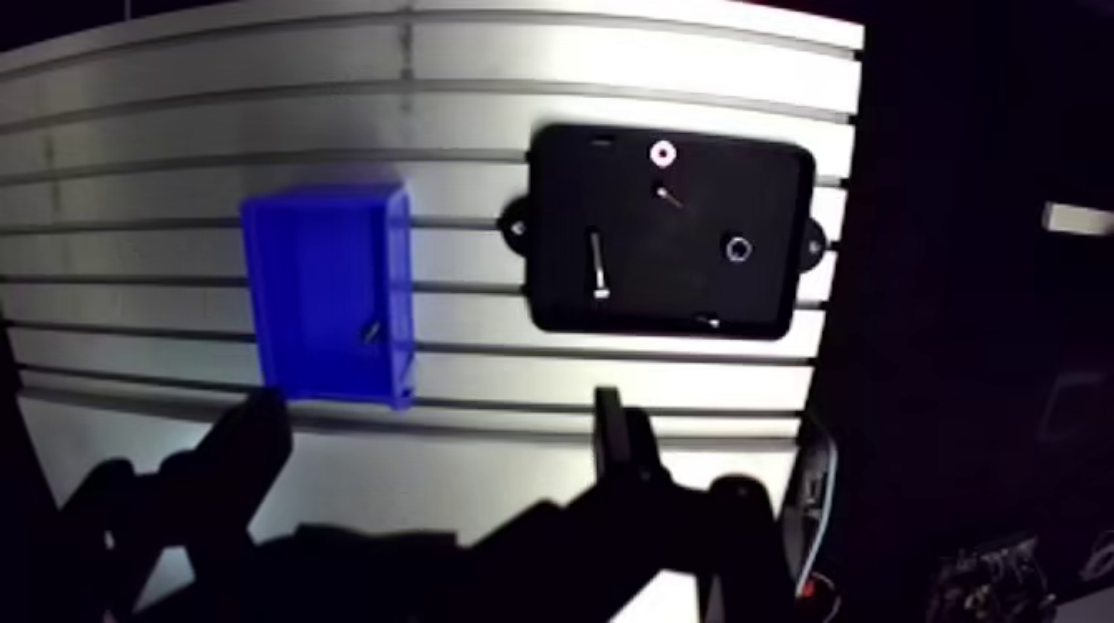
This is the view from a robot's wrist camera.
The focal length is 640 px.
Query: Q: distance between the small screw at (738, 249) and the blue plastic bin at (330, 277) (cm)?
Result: 30.8
